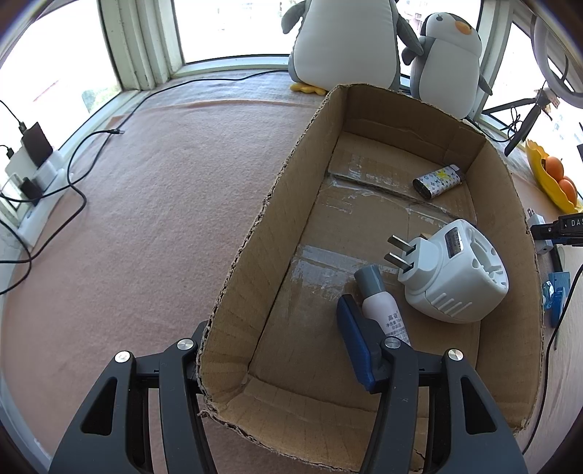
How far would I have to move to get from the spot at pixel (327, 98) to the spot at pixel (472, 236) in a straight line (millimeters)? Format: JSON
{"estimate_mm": 140}
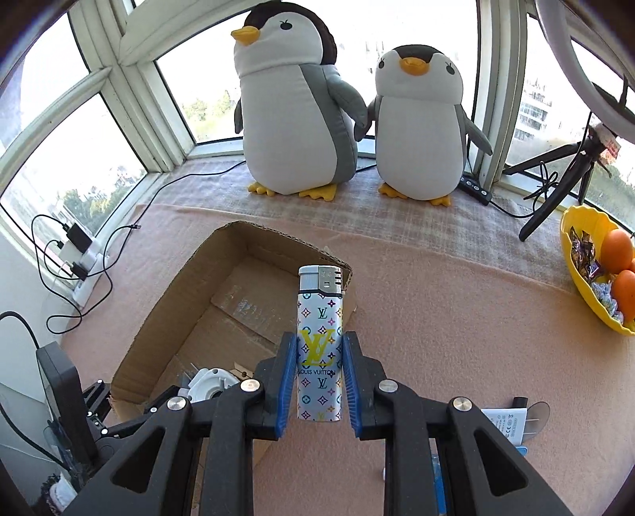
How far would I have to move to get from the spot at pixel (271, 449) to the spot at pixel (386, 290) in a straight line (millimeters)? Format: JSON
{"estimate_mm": 199}
